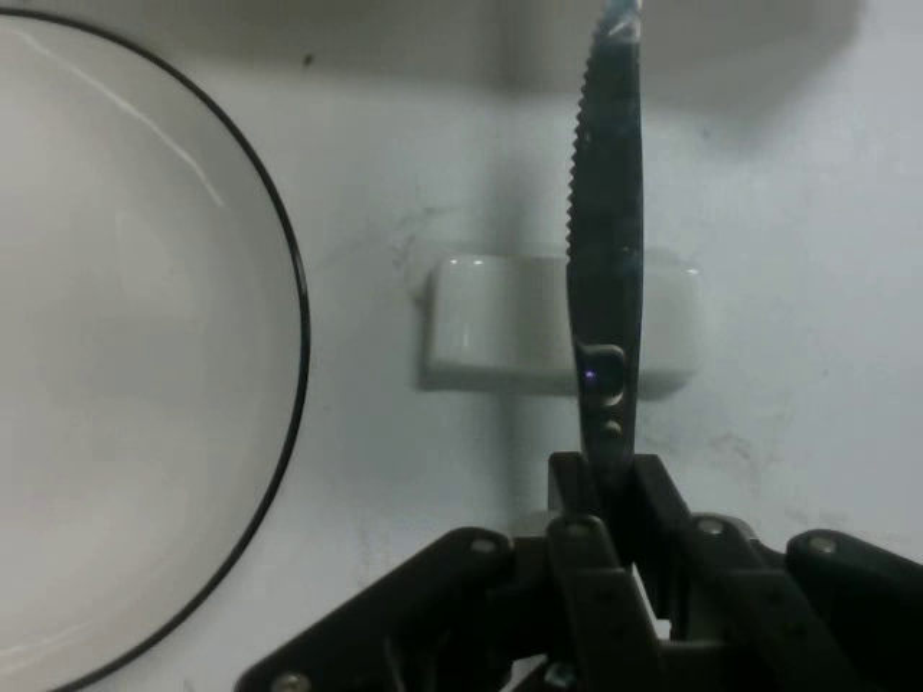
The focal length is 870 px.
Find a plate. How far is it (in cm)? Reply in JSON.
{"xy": [155, 299], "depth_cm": 24.1}
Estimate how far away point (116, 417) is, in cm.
23.7
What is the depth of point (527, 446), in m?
0.24
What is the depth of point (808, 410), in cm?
23.9
